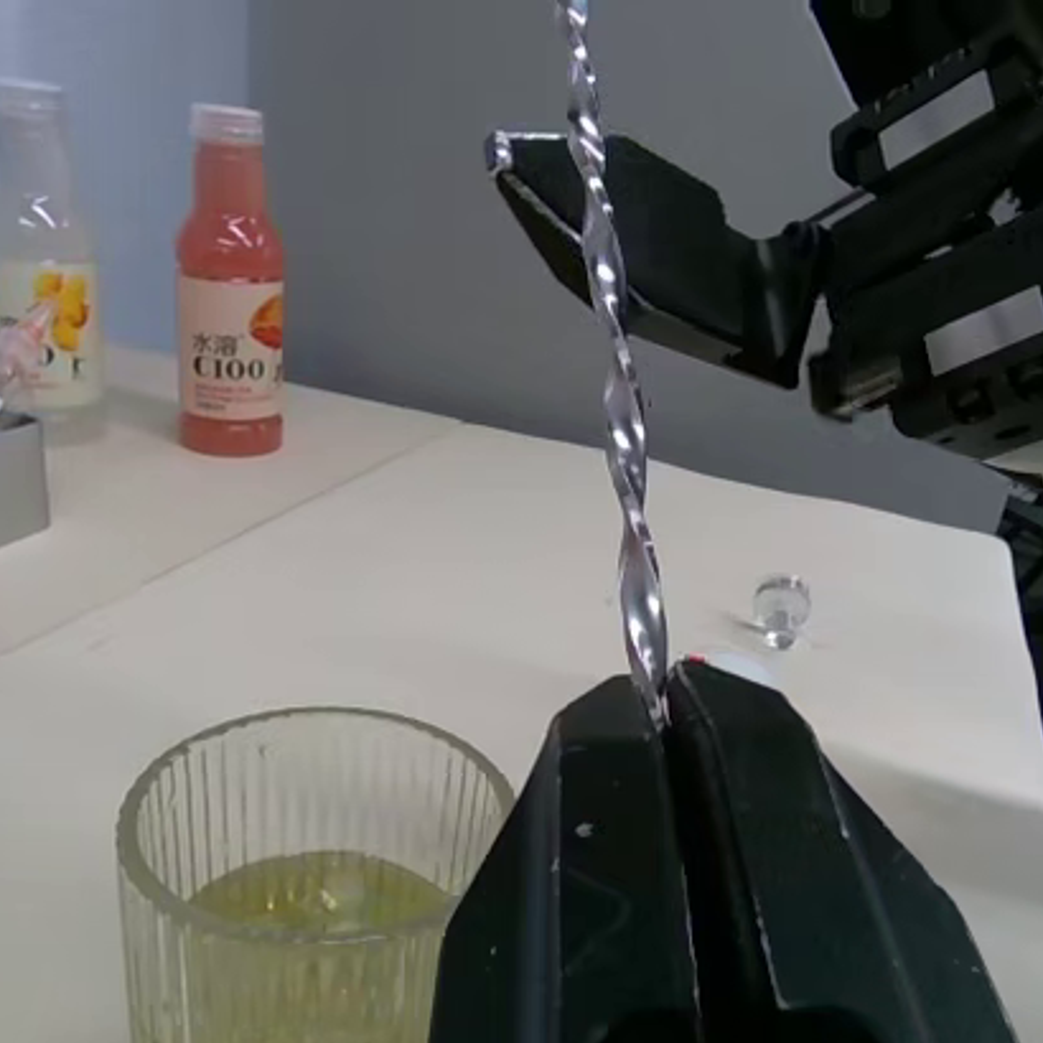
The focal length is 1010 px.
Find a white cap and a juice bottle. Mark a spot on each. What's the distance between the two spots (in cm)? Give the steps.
White cap: pixel (225, 125), depth ≈ 56.3 cm
Juice bottle: pixel (230, 253), depth ≈ 57.9 cm
Difference across the image ≈ 6.7 cm
Depth difference = 57.9 − 56.3 = 1.6 cm
Distance = √(difference across the image² + depth difference²) = √(6.7² + 1.6²) = 6.9 cm
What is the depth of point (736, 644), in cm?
46.5
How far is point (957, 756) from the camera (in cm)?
40.4
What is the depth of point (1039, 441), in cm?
17.8
